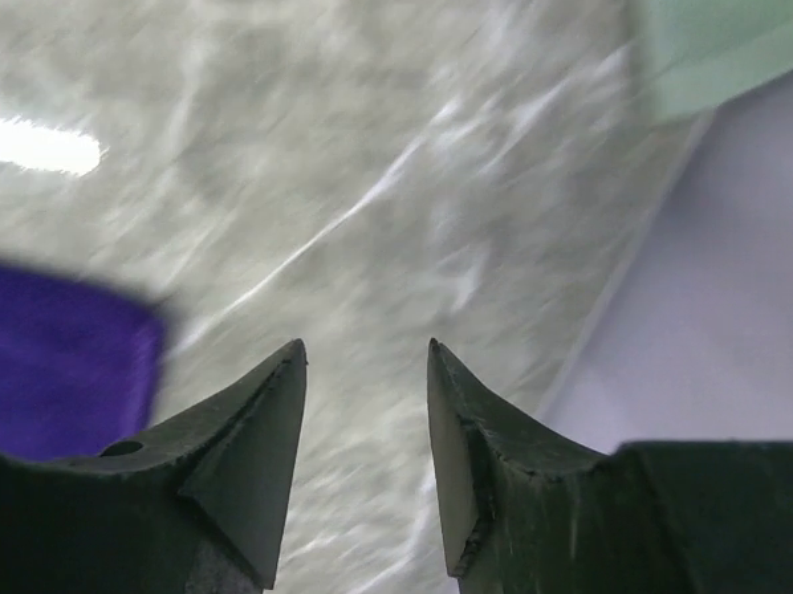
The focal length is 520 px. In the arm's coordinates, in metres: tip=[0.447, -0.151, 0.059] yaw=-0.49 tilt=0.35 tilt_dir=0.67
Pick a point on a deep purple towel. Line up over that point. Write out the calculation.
Deep purple towel: pixel (52, 356)
Where the gripper would land: (351, 276)
Error right in the image ≈ -0.109 m
Error up in the image ≈ -0.023 m
Image right, in the arm's axes = (cos(yaw), sin(yaw)) = (cos(-0.49), sin(-0.49)) = (0.882, -0.471)
Image up, in the arm's axes = (-sin(yaw), cos(yaw)) = (0.471, 0.882)
Move = error right × image right + error up × image up = -0.109 × (0.882, -0.471) + (-0.023) × (0.471, 0.882) = (-0.107, 0.031) m
Goal = tip + move = (0.447, -0.151) + (-0.107, 0.031) = (0.340, -0.120) m
Distance to move = √((-0.107)² + 0.031²) = 0.111 m
Lined up already (within 0.02 m)? 0.111 ≥ 0.02, so no
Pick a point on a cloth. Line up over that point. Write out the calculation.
Cloth: pixel (715, 33)
Where the gripper would land: (351, 276)
Error right in the image ≈ 0.112 m
Error up in the image ≈ 0.078 m
Image right, in the arm's axes = (cos(yaw), sin(yaw)) = (cos(-0.49), sin(-0.49)) = (0.882, -0.471)
Image up, in the arm's axes = (-sin(yaw), cos(yaw)) = (0.471, 0.882)
Move = error right × image right + error up × image up = 0.112 × (0.882, -0.471) + 0.078 × (0.471, 0.882) = (0.136, 0.016) m
Goal = tip + move = (0.447, -0.151) + (0.136, 0.016) = (0.583, -0.135) m
Distance to move = √(0.136² + 0.016²) = 0.137 m
Lined up already (within 0.02 m)? 0.137 ≥ 0.02, so no
